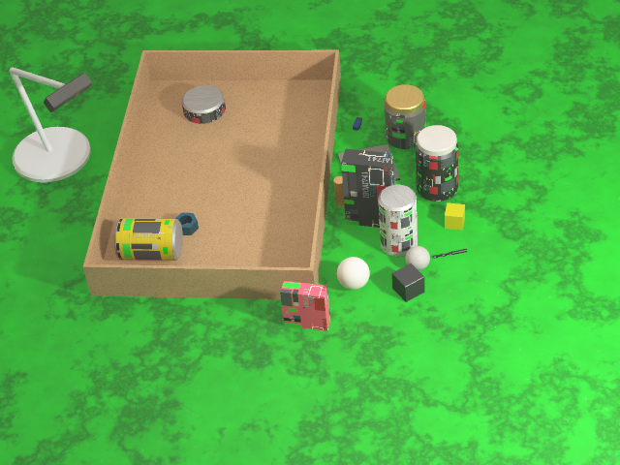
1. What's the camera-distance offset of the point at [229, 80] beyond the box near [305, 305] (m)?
0.5 m.
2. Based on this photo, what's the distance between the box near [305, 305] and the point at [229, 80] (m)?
0.7 m.
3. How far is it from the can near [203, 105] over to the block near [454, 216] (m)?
0.6 m.
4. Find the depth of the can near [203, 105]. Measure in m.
2.7 m.
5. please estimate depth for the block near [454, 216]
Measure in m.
2.5 m.
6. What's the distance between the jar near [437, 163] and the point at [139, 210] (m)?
0.6 m.
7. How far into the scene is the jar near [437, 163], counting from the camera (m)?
2.5 m.
